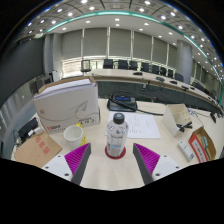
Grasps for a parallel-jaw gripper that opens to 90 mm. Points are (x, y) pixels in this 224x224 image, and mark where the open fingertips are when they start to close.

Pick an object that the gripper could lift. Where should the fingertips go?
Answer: [[106, 119], [130, 125]]

